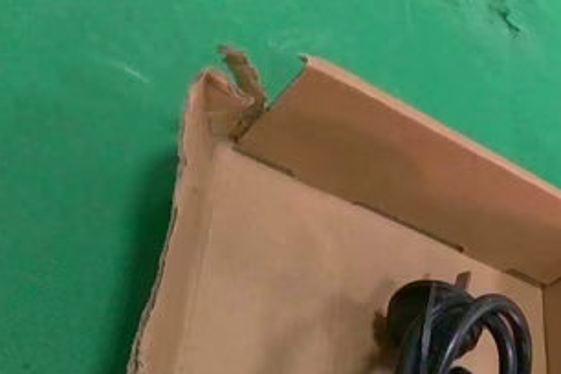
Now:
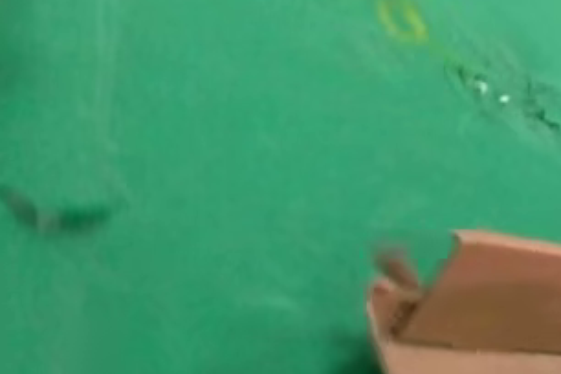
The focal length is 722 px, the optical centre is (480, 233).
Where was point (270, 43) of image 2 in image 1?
out of view
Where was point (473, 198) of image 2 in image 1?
[390, 60]
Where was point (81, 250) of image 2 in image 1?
out of view
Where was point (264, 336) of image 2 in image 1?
[100, 95]
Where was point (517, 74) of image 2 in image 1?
out of view
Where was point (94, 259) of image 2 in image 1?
out of view
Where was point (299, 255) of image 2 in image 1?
[174, 39]
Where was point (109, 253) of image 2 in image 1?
out of view
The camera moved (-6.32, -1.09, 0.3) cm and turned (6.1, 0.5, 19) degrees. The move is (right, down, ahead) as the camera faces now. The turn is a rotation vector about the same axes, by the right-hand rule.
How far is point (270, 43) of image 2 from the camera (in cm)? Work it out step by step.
Same point in image 1: out of view, so can't triangulate
Depth by eye: about 34.9 cm
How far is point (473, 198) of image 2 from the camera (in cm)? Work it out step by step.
Same point in image 1: (390, 60)
Lens distortion: small
Corrected for the turn = (390, 60) rotated by (-6.1, -0.5, -19) degrees = (347, 177)
Disparity in x = 347 - 473 = -126 px
Pixels from centre = 347 - 480 = -133 px
Depth = (focal length * move right - pixels from centre * move ahead) / disparity = (722 * (-6.32) - (-133) * 0.3) / (-126) = (-4563.04 - (-39.9)) / (-126) = -4523.14 / (-126) = 35.9 cm
